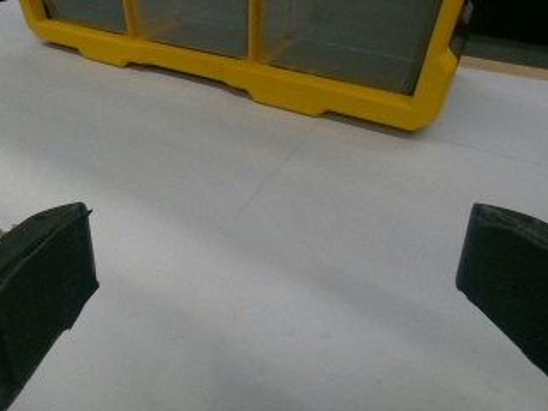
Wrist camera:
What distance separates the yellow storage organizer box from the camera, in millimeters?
I'd estimate 237 mm.
